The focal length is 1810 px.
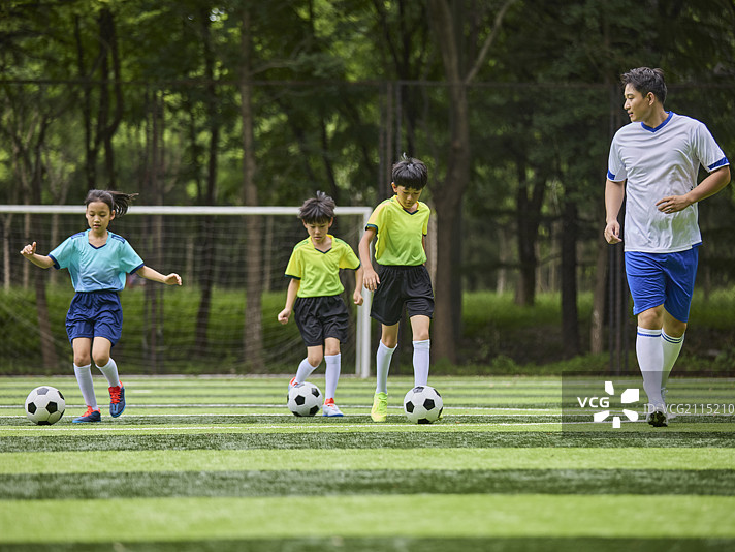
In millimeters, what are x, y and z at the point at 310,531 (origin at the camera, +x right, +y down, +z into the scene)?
(-171, 762, 5415)

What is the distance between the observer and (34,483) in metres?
7.31

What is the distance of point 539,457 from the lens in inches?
340

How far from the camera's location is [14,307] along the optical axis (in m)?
27.8

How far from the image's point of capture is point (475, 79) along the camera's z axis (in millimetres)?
32926

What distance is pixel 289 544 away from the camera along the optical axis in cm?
511

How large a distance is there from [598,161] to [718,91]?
6.90ft

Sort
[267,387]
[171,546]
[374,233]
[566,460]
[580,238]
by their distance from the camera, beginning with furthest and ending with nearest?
[580,238]
[267,387]
[374,233]
[566,460]
[171,546]

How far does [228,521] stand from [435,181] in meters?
21.7

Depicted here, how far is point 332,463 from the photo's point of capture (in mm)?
8243

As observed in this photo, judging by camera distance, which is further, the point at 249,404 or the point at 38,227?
the point at 38,227

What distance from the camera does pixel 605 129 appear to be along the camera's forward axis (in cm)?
2571

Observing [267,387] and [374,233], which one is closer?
[374,233]

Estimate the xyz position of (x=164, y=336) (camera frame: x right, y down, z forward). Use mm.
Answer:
(-3007, 895, 26926)

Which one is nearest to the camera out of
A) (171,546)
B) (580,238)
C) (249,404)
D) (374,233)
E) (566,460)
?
(171,546)

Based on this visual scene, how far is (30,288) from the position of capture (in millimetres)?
28252

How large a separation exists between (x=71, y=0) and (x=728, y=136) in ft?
35.1

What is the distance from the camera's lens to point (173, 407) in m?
15.1

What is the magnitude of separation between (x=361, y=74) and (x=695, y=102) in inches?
545

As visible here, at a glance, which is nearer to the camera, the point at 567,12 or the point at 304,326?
the point at 304,326

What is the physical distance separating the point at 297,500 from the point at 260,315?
21814 mm

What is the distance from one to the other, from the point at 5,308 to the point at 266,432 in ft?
56.6

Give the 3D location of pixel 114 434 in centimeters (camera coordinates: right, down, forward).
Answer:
(-151, 95, 1085)
